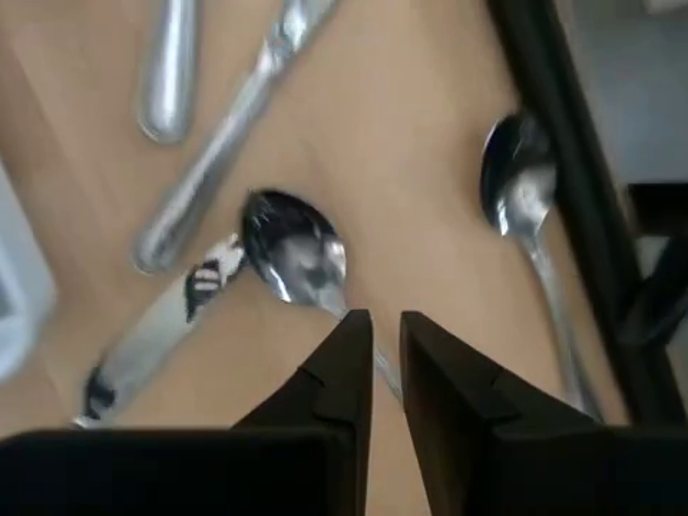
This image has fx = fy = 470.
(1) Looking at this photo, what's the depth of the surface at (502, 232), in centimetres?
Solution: Maybe 21.2 centimetres.
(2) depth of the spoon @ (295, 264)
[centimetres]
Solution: Depth: 20.1 centimetres.
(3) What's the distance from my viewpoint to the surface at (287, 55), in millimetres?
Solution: That's 199 millimetres.
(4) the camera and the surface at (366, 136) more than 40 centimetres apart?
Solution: No.
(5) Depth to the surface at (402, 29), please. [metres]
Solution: I'd say 0.206 metres.
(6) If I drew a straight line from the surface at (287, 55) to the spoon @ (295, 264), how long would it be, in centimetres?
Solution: About 9.0 centimetres, straight-line.
